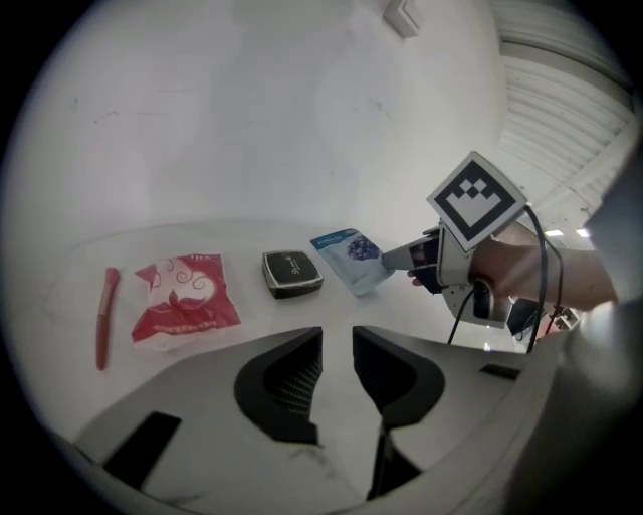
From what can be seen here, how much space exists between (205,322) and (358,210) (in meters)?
0.406

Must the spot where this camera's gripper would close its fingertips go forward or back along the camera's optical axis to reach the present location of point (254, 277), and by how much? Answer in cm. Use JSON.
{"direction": "forward", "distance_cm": 6.5}

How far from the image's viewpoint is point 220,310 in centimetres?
10.4

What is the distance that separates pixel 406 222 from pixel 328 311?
0.590 metres

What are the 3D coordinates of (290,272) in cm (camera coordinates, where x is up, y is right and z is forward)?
(-2.2, -4.6, 17.5)

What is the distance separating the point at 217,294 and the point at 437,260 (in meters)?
0.212

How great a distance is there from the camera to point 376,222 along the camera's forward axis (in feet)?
1.612

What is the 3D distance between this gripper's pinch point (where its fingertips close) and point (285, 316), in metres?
0.067

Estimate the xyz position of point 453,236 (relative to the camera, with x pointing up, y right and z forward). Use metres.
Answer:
(0.014, 0.106, 0.108)

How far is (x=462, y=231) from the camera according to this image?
0.099 metres

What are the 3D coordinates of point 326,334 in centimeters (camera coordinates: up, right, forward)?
(-8.4, -0.4, 14.5)

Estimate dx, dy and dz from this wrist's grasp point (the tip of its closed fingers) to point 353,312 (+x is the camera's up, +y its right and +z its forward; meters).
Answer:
(-0.021, 0.022, 0.072)

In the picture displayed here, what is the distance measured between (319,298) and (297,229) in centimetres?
17.3

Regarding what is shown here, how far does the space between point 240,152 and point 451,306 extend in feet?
1.158

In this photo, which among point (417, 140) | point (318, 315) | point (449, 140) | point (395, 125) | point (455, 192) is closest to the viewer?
point (455, 192)

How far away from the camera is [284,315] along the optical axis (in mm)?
148

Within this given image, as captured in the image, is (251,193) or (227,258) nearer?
(227,258)

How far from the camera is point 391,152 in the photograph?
0.353 m

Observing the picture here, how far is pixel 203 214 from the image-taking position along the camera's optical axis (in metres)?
0.213

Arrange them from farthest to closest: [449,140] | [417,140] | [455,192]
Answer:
[449,140] > [417,140] > [455,192]

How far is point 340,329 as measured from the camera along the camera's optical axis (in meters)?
0.155

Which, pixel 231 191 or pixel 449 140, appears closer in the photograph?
pixel 231 191

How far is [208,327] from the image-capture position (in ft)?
0.303

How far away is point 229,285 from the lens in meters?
0.152

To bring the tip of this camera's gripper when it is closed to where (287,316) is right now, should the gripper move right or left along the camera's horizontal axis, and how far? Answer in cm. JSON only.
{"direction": "left", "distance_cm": 5.2}

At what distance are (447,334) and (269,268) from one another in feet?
0.926
